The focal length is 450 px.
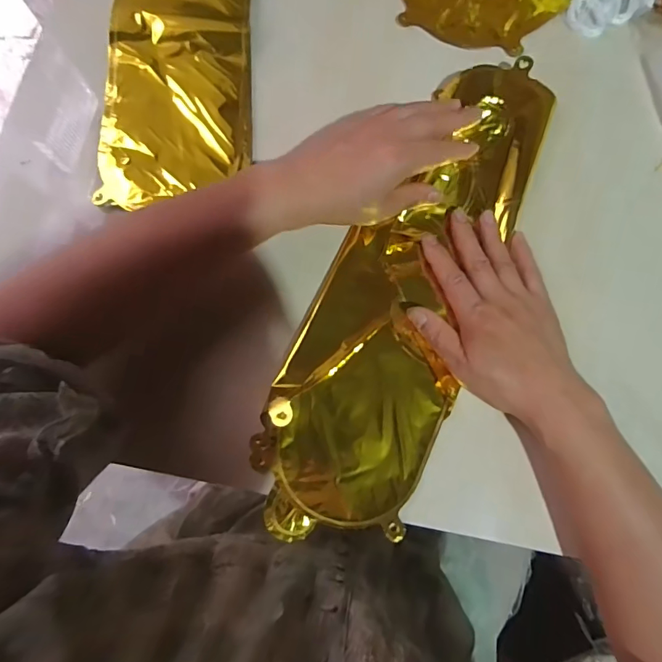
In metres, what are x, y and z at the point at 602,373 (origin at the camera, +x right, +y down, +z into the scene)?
(0.223, 0.034, 0.372)

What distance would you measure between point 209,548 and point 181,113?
1.172ft

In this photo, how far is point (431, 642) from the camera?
1.344 feet

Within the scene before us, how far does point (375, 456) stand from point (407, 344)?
90 millimetres

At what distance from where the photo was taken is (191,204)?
12.51 inches

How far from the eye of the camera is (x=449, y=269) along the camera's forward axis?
361mm

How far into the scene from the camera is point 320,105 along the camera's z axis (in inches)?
15.74

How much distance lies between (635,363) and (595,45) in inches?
11.81

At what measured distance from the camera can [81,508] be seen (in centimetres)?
113.5

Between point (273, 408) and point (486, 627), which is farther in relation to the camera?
point (486, 627)

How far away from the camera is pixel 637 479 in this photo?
30.9cm

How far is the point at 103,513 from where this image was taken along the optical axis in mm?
1153

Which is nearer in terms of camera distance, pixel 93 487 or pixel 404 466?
pixel 404 466

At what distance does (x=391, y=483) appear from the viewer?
345 mm

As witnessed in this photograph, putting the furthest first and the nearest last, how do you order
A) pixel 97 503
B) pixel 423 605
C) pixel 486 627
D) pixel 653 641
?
pixel 97 503 → pixel 486 627 → pixel 423 605 → pixel 653 641

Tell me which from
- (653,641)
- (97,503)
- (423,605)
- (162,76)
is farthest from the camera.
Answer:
(97,503)

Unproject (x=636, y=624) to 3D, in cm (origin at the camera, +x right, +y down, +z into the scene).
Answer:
(19.6, 18.8, 29.7)

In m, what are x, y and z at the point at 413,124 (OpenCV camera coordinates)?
(0.063, -0.157, 0.338)

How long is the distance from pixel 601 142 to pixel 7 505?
0.508 metres

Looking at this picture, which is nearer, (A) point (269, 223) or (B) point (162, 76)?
(A) point (269, 223)

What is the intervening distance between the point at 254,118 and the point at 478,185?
0.204m

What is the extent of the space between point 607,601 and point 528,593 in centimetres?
32.0

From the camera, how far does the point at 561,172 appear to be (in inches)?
15.52
